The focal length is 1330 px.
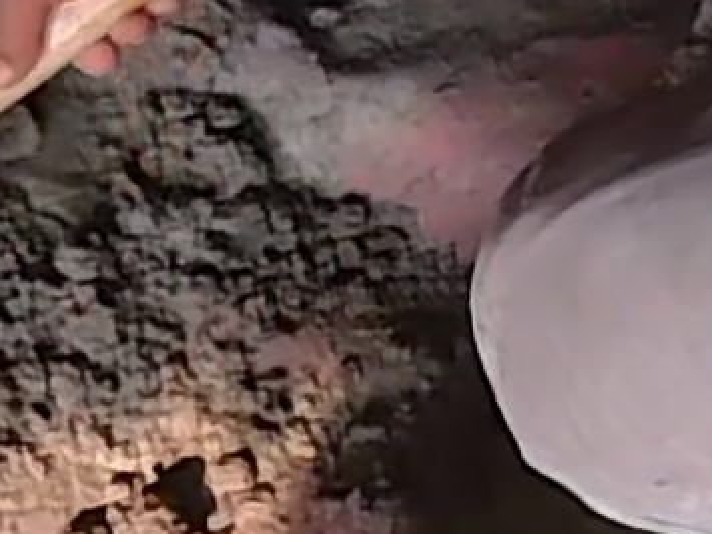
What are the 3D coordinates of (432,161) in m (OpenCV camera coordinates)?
(0.043, -0.060, 0.763)

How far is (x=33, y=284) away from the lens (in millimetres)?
682

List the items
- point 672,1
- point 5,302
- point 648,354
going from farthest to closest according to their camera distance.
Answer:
point 672,1, point 5,302, point 648,354

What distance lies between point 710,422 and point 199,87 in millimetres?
448

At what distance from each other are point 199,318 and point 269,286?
4.6cm

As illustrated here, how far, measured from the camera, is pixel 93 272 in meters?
0.688

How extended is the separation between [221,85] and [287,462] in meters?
0.216

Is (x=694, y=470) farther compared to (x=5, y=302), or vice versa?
(x=5, y=302)

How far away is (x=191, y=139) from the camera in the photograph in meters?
0.733

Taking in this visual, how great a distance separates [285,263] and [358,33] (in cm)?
14.4

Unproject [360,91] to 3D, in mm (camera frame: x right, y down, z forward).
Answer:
(2, -99, 751)

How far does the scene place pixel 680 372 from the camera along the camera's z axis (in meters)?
0.368

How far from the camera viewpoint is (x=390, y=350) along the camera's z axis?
741 mm

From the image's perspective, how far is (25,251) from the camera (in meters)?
0.703

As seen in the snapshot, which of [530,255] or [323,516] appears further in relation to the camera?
[323,516]

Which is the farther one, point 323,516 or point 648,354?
point 323,516

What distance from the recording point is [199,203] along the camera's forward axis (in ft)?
2.328

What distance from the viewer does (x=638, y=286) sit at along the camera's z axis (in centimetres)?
37.4

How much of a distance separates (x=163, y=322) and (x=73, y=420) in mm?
70

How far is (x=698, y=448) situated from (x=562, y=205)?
0.081 metres

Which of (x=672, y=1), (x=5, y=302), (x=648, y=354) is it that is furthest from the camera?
(x=672, y=1)

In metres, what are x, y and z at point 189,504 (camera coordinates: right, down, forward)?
(-0.087, 0.124, 0.689)

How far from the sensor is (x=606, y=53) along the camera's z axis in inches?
31.57
